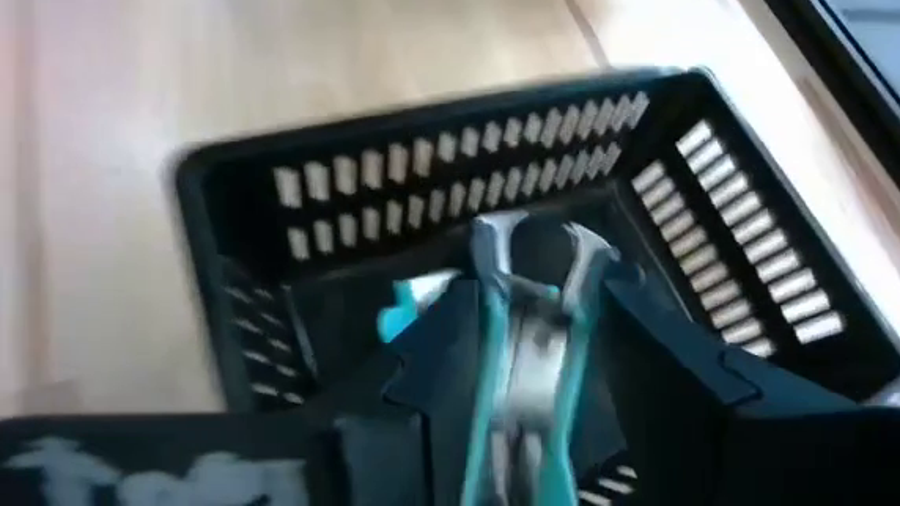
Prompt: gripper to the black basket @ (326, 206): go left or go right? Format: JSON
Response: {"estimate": "left"}

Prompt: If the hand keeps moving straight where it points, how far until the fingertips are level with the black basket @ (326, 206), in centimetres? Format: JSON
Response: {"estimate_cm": 3.0}

